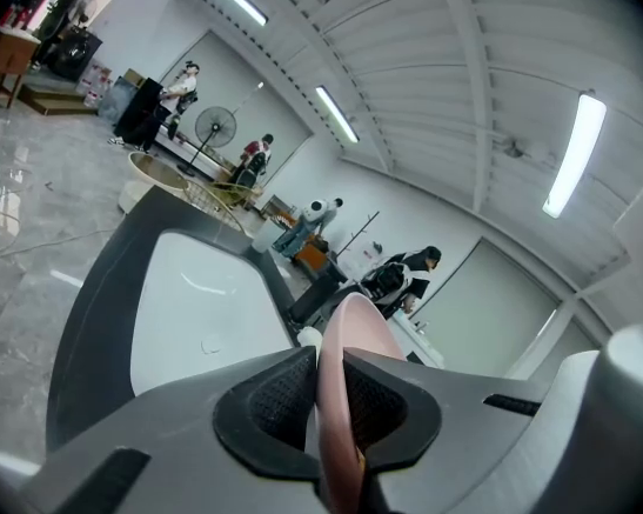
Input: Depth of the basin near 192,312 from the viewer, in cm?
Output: 26.4 cm
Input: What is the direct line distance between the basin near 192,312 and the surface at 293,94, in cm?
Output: 479.5 cm
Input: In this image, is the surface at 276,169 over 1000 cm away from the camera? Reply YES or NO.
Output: NO
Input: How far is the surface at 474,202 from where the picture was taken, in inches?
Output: 81.0 in
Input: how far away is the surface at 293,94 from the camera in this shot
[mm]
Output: 3201 mm
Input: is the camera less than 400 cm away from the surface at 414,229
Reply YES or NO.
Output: YES
